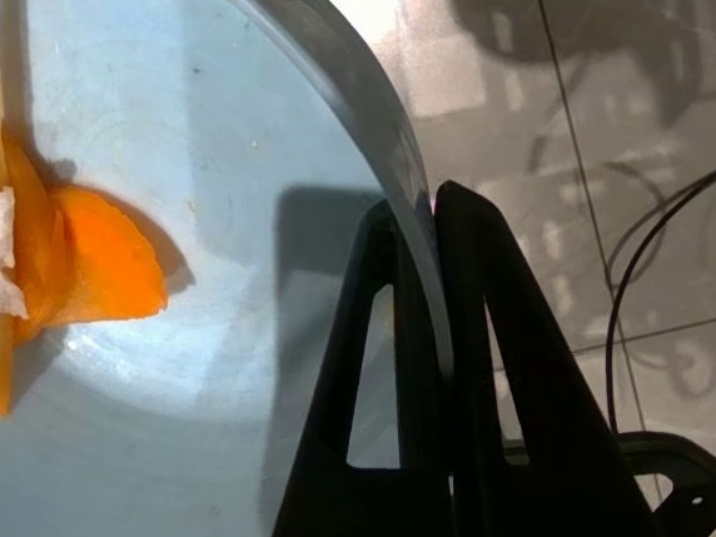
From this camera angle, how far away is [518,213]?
2.472 feet

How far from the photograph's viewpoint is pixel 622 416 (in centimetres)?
83.2

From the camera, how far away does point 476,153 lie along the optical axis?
0.74 m

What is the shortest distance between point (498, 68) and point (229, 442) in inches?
23.31

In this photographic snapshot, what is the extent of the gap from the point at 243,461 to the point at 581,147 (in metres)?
0.61

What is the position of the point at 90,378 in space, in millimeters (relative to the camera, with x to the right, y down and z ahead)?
(-62, 25, 188)

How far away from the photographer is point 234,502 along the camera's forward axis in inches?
7.05

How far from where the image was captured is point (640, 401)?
2.695ft

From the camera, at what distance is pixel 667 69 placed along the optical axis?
2.293 feet

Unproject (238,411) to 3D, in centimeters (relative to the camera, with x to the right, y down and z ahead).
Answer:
(-2.7, 3.2, 18.4)

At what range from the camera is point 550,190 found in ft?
2.45

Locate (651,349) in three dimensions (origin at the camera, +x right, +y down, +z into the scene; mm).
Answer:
(290, 80, 800)

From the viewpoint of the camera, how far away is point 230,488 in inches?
7.10

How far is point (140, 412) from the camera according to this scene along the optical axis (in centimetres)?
18.8
